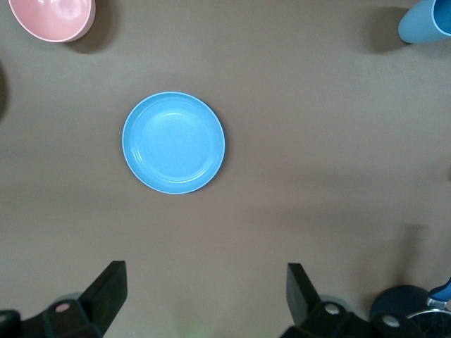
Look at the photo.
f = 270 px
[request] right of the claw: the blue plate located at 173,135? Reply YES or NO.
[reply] NO
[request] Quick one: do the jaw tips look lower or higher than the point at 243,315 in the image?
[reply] Higher
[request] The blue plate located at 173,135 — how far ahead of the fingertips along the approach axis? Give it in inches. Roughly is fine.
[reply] Approx. 15 in
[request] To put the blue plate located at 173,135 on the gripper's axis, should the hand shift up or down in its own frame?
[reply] Up
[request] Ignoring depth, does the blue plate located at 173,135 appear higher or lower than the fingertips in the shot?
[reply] Higher
